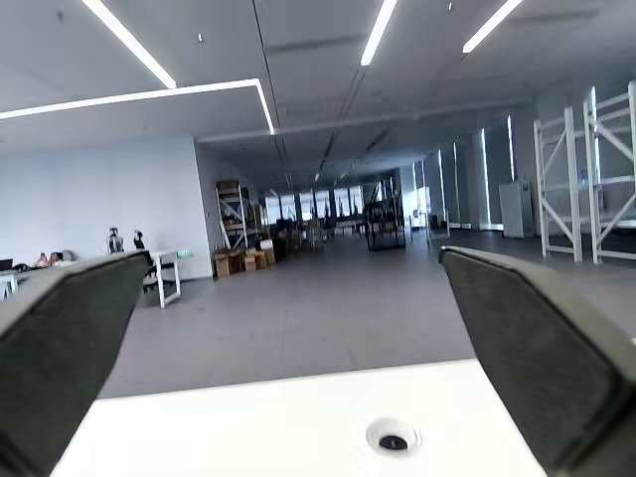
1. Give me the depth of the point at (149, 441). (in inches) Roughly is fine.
16 in
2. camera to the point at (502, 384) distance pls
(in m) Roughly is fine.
0.07 m
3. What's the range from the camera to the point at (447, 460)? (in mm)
318 mm
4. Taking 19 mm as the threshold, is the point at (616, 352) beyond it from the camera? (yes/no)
yes
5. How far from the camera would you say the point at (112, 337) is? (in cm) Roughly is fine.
8 cm
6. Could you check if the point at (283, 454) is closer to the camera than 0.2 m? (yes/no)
no
